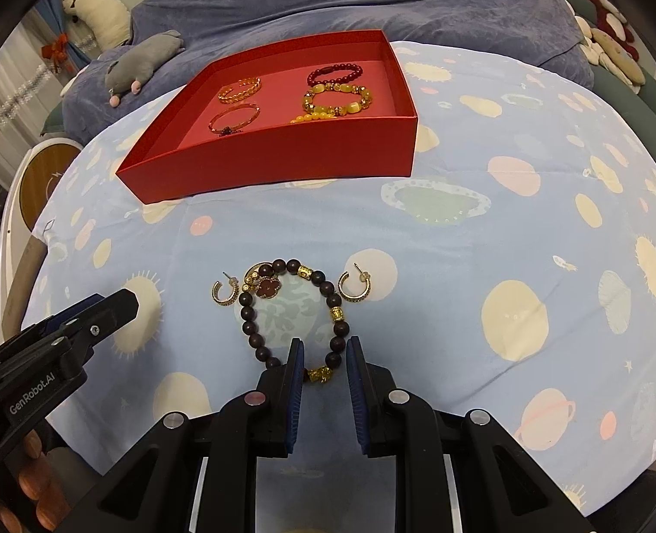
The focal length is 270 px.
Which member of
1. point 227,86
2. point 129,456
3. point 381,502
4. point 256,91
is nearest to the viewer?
point 129,456

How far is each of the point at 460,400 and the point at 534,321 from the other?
62mm

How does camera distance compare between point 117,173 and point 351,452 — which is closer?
point 351,452

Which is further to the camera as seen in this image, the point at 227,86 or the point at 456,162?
the point at 227,86

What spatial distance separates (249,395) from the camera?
7.6 centimetres

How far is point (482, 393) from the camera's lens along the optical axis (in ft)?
0.35

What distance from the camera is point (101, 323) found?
0.316 ft

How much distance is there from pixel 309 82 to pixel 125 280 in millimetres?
280

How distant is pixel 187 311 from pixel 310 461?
0.12 m

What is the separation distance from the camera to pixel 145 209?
0.21 metres

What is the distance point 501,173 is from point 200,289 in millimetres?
229

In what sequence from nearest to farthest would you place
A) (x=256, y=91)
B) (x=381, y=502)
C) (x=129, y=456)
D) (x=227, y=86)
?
1. (x=129, y=456)
2. (x=381, y=502)
3. (x=256, y=91)
4. (x=227, y=86)

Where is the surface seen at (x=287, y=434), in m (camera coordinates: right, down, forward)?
(-0.011, 0.048, 0.065)

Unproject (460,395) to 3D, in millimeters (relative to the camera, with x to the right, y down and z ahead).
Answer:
(65, 62, 108)

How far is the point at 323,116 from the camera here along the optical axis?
0.21 metres

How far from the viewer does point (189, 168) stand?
17.2 cm

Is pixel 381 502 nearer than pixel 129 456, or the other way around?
pixel 129 456

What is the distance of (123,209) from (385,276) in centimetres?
27.1

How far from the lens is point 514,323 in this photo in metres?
0.12

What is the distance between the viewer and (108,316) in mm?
102

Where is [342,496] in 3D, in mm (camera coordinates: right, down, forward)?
(8, 111, 94)

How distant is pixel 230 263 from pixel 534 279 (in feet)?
0.62

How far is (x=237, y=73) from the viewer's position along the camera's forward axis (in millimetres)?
295
